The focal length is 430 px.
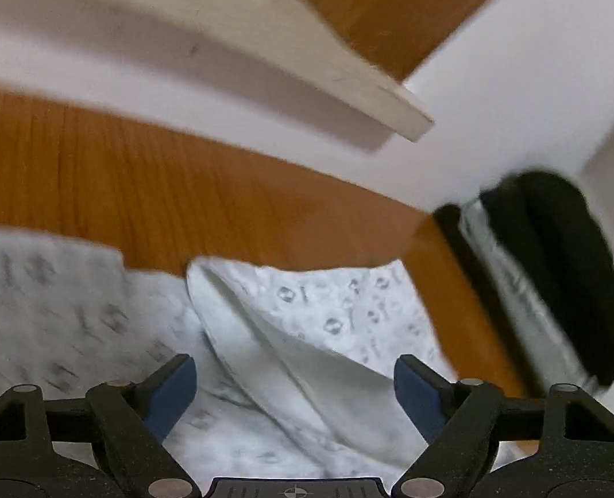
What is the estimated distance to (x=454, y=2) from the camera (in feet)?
0.86

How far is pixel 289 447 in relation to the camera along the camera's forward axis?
18.3cm

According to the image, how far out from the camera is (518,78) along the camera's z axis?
0.40 metres

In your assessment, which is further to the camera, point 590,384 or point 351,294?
point 590,384

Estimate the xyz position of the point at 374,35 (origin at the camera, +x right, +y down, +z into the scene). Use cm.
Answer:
(4.7, -14.9, 27.3)

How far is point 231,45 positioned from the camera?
21.0cm

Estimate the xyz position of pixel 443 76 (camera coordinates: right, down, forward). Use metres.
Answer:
(0.124, -0.156, 0.355)

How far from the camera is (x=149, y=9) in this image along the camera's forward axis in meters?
0.17

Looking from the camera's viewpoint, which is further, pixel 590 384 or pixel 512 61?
pixel 590 384

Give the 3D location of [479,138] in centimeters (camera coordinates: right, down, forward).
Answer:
(20.4, -13.1, 47.2)

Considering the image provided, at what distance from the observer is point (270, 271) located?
0.821 ft

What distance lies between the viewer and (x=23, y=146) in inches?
7.32

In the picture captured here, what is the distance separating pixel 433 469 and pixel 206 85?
0.27 m

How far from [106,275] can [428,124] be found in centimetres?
27.8

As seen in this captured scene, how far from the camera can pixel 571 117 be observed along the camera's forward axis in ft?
1.70

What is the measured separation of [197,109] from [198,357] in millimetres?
182

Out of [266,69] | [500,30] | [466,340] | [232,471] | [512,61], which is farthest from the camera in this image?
[466,340]

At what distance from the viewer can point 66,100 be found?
0.23 metres

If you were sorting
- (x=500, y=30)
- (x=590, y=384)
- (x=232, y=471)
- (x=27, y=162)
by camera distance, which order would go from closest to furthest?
(x=232, y=471) → (x=27, y=162) → (x=500, y=30) → (x=590, y=384)

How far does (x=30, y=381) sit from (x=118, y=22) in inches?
7.62

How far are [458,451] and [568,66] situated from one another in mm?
504

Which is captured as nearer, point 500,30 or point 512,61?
point 500,30

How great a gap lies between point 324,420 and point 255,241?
0.422ft
